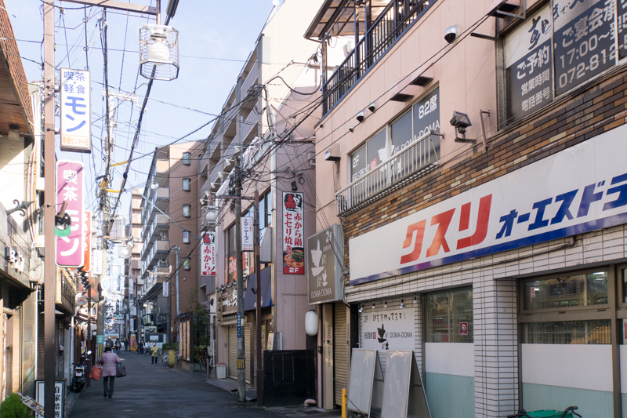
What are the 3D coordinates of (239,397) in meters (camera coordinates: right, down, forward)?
(-2.50, 6.34, 20.31)

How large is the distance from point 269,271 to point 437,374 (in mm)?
12752

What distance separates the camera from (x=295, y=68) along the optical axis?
27.5 metres

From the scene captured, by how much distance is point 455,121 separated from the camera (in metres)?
9.61

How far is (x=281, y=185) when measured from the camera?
22703mm

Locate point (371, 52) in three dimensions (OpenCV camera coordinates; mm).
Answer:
(1422, -3851, 14883)

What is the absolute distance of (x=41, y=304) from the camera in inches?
742

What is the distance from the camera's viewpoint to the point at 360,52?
51.7 feet

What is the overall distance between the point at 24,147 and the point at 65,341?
19.0 metres

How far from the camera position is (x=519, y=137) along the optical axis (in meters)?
8.52

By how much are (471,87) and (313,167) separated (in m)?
12.9

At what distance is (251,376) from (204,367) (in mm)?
12843

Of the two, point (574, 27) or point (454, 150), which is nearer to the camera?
point (574, 27)

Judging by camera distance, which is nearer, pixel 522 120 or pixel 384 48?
pixel 522 120

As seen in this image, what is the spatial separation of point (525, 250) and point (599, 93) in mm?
2314

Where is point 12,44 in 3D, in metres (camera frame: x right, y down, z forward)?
(-5.73, -3.13, 11.45)

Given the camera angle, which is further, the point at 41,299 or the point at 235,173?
the point at 235,173

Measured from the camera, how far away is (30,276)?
1472 centimetres

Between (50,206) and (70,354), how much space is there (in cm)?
2178

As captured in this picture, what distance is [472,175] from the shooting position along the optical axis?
971cm

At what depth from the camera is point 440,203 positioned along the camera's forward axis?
10555 mm

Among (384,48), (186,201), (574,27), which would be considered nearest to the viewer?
(574,27)

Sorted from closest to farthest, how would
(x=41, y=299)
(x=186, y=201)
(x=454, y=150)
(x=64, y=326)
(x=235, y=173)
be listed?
(x=454, y=150) → (x=41, y=299) → (x=235, y=173) → (x=64, y=326) → (x=186, y=201)
